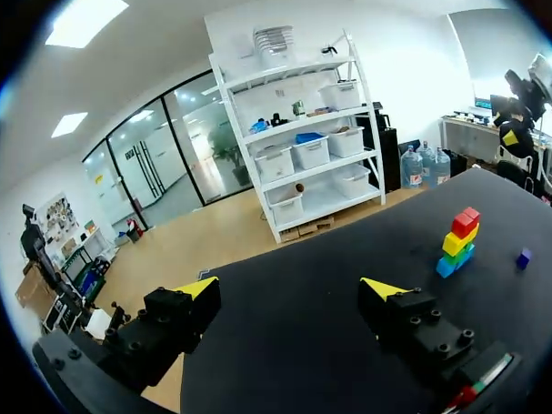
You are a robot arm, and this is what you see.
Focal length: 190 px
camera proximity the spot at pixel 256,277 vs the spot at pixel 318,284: the spot at pixel 318,284
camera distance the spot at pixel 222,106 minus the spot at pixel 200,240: 0.38 m
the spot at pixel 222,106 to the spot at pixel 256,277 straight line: 2.94 m
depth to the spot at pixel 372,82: 1.61 m
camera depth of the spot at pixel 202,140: 2.86 m
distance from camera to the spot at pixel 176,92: 2.42 m
